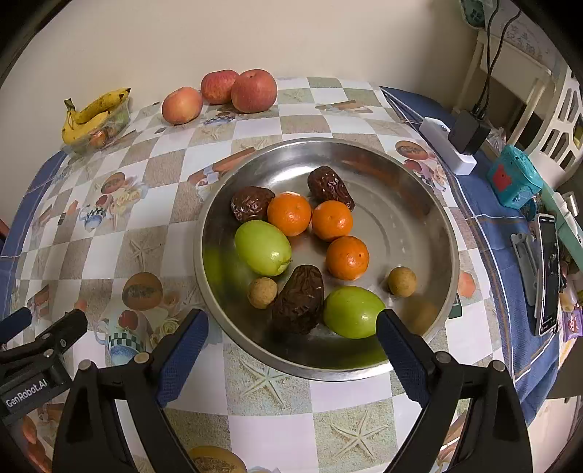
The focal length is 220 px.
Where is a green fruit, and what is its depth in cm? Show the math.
Location: (263, 247)
Edges: (239, 227), (286, 268)
Apparent span = sqrt((286 - 239)**2 + (268 - 227)**2) = 62 px
Physical span ~ 5.1 cm
Distance = focal length * physical span / apparent span = 220 * 5.1 / 62 = 18.1 cm
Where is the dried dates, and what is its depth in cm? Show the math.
Location: (300, 299)
Edges: (277, 295), (323, 302)
Apparent span = sqrt((323 - 277)**2 + (302 - 295)**2) = 47 px
Physical span ~ 3.3 cm
Distance = focal length * physical span / apparent span = 220 * 3.3 / 47 = 15.4 cm
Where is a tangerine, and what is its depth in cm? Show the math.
Location: (290, 214)
Edges: (273, 199), (308, 226)
Apparent span = sqrt((308 - 273)**2 + (226 - 199)**2) = 44 px
Physical span ~ 3.9 cm
Distance = focal length * physical span / apparent span = 220 * 3.9 / 44 = 19.5 cm
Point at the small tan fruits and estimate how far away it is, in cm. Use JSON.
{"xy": [402, 281], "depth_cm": 16.7}
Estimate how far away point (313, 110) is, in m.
0.32
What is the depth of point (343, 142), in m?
0.23
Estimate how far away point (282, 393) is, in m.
0.15
